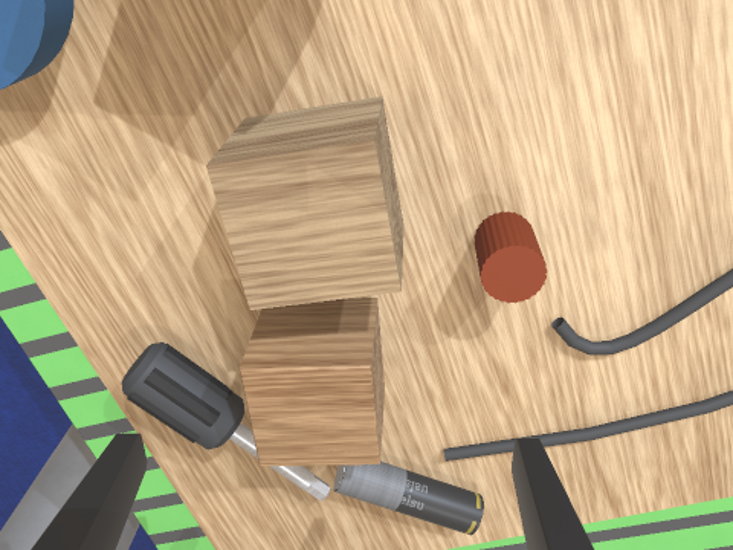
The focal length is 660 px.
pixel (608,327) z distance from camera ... 25 cm
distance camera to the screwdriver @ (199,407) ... 26 cm
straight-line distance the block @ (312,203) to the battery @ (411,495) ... 15 cm
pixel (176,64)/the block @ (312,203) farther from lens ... Pixel (176,64)
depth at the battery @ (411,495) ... 28 cm
